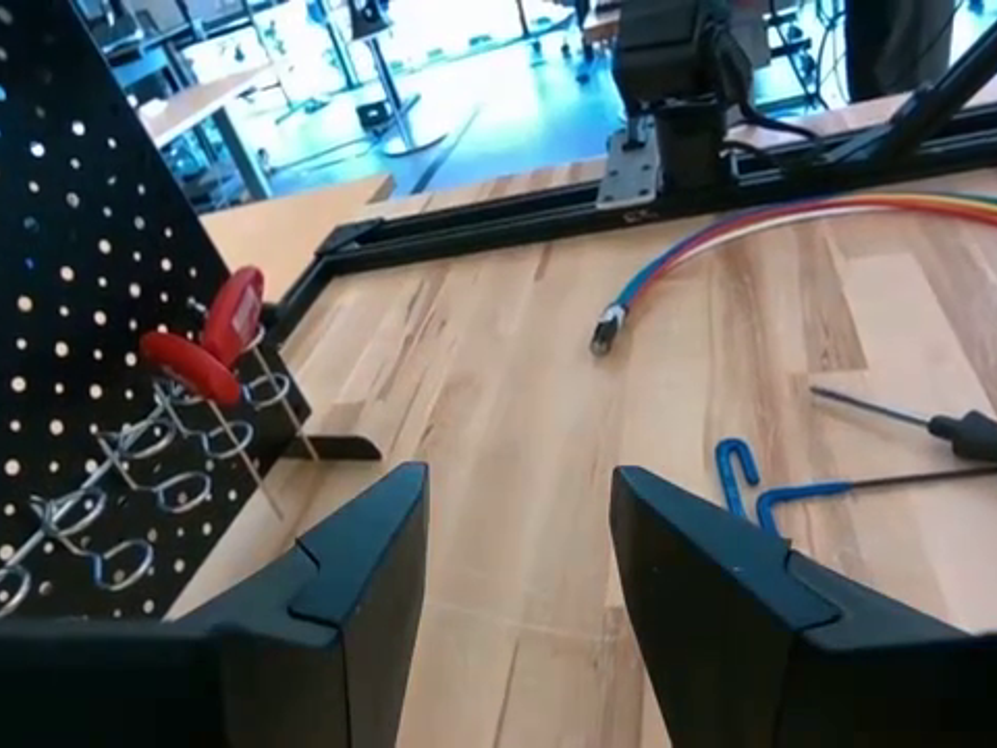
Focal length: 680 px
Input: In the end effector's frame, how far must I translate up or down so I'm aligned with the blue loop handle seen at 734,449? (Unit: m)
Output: 0.100 metres down
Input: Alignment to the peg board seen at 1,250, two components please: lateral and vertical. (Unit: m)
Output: 0.210 metres to the left / 0.010 metres up
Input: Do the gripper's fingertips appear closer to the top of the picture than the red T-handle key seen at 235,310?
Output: no
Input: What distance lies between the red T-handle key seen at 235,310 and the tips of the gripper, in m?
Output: 0.275 metres
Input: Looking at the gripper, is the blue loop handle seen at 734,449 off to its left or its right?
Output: right
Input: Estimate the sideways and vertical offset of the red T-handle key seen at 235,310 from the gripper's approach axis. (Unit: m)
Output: 0.128 metres to the left / 0.030 metres down
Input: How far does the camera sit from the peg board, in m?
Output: 0.288 metres
